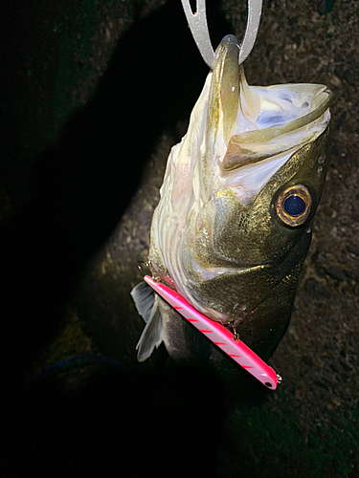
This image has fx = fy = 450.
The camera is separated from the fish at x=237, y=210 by 25.0 centimeters.
